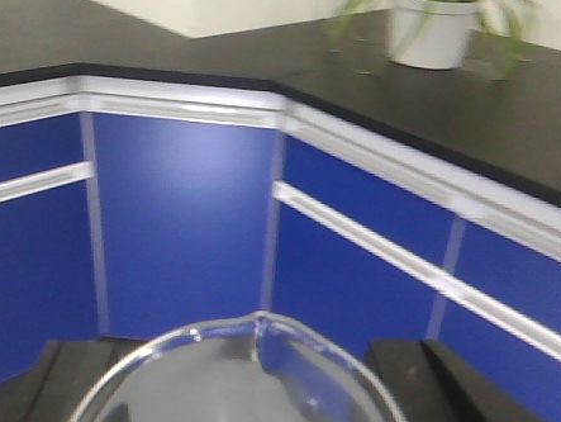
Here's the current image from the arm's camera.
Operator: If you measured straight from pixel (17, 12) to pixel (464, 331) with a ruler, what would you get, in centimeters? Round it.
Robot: Roughly 115 centimeters.
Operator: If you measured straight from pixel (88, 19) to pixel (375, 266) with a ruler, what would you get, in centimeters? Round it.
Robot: Roughly 83 centimeters.
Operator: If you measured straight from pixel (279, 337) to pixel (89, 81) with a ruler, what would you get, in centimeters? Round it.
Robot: Roughly 109 centimeters.
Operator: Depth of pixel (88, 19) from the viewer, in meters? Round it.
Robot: Pixel (88, 19) sits about 1.37 meters away.
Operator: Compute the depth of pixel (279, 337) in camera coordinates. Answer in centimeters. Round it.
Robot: I'd estimate 12 centimeters.
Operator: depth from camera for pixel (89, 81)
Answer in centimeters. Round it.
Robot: 112 centimeters or so.
